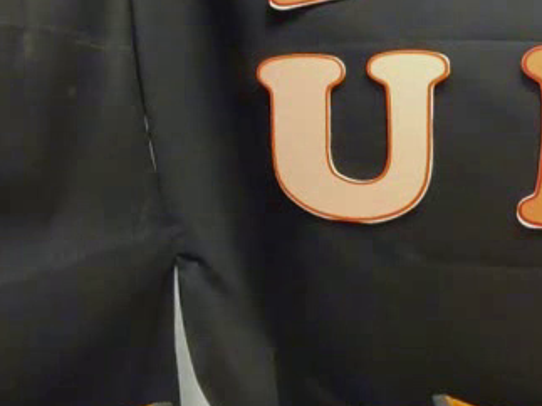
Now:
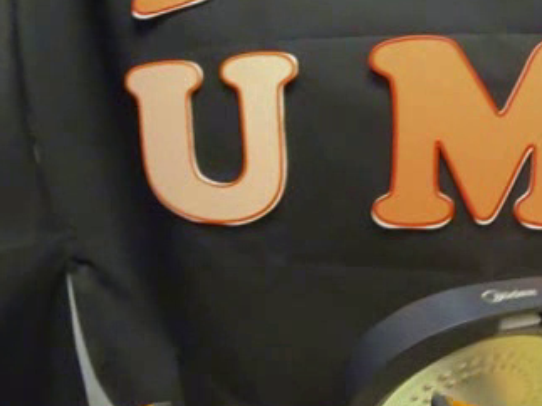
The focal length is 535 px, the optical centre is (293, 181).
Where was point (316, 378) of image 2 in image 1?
[442, 378]
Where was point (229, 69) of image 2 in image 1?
[377, 65]
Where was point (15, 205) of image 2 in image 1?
[129, 197]
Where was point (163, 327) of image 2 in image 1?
[270, 328]
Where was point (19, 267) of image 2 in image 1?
[132, 262]
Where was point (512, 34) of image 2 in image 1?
out of view
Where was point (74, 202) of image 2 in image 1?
[188, 196]
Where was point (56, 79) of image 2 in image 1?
[175, 68]
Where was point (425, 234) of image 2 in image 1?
out of view
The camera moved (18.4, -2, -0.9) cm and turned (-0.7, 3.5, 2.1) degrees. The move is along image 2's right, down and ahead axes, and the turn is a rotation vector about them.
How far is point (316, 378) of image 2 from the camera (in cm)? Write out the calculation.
In image 1: (442, 378)
Lens distortion: too large to triangulate
Depth ~ 93.2 cm
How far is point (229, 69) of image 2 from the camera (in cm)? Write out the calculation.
In image 1: (377, 65)
Lens distortion: too large to triangulate
Depth ~ 88.5 cm
